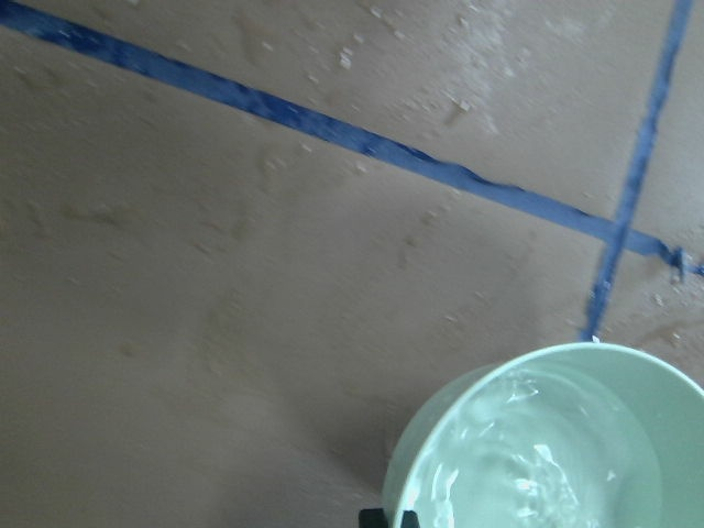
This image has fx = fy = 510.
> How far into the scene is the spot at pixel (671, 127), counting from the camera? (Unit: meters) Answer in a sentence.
The distance between the lens and the spot at pixel (671, 127) is 0.244 m.
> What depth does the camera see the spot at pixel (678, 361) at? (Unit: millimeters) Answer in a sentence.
The range from the camera to the spot at pixel (678, 361) is 250 mm.
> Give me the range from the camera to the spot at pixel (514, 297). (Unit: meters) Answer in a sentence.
The estimated depth of the spot at pixel (514, 297) from the camera is 0.231 m.
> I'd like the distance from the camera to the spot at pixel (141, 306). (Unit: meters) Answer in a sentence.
The spot at pixel (141, 306) sits 0.199 m from the camera.
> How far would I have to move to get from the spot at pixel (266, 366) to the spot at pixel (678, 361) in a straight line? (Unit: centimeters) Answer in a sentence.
Between the spot at pixel (266, 366) and the spot at pixel (678, 361), the distance is 19.9 cm.
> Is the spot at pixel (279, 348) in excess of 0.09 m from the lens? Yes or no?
yes
